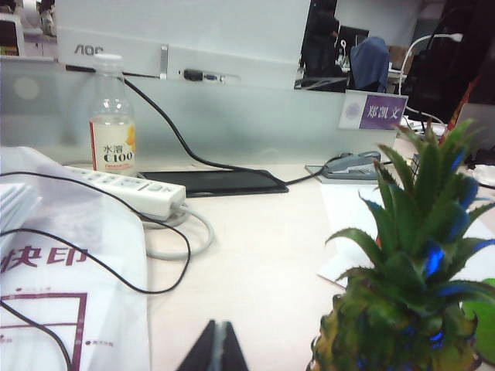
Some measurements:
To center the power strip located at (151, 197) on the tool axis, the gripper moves 13 cm to the left and 16 cm down.
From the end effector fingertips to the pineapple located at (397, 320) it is 13 cm.
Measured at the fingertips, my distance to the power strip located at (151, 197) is 39 cm.
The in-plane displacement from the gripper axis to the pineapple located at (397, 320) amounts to 9 cm to the right and 7 cm down.
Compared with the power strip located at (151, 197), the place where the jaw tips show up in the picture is lower.
